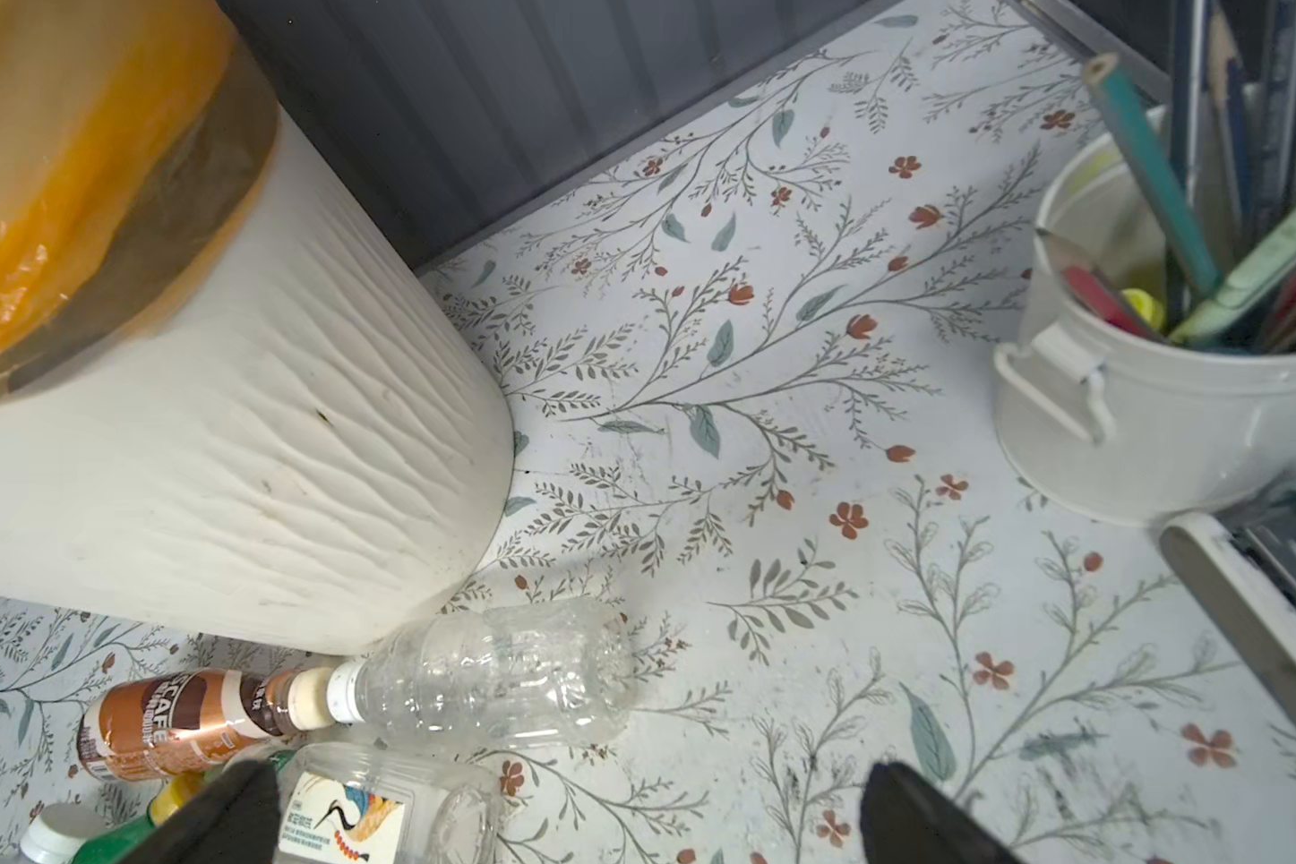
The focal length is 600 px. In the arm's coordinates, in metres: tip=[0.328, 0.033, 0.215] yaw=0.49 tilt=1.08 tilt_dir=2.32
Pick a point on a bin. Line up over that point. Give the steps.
Bin: pixel (189, 449)
Where the gripper would land: (772, 827)
Error right in the image ≈ -0.154 m
Error up in the image ≈ 0.108 m
Image right, in the arm's axes = (cos(yaw), sin(yaw)) = (cos(0.49), sin(0.49)) = (0.882, 0.471)
Image up, in the arm's axes = (-sin(yaw), cos(yaw)) = (-0.471, 0.882)
Move = error right × image right + error up × image up = -0.154 × (0.882, 0.471) + 0.108 × (-0.471, 0.882) = (-0.187, 0.023) m
New position = tip + move = (0.328, 0.033) + (-0.187, 0.023) = (0.141, 0.056) m
Distance to move = √((-0.187)² + 0.023²) = 0.188 m
Already lined up (within 0.02 m)? 0.188 ≥ 0.02, so no
